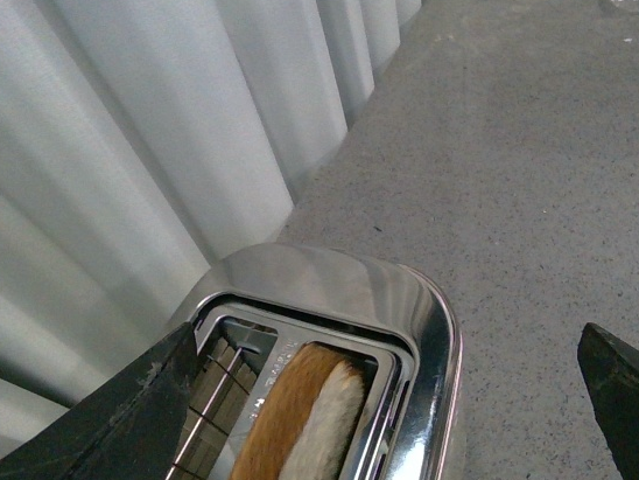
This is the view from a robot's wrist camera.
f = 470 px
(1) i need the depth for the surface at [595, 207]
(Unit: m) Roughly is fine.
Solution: 0.44 m.
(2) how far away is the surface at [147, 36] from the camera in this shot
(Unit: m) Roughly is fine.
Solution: 0.36 m.
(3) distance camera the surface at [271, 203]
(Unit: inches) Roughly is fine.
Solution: 20 in.
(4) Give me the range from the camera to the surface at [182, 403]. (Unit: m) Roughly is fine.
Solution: 0.09 m.
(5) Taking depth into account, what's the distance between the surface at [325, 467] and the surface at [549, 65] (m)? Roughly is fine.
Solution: 0.60 m.
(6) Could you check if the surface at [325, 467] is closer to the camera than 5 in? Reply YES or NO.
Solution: NO.
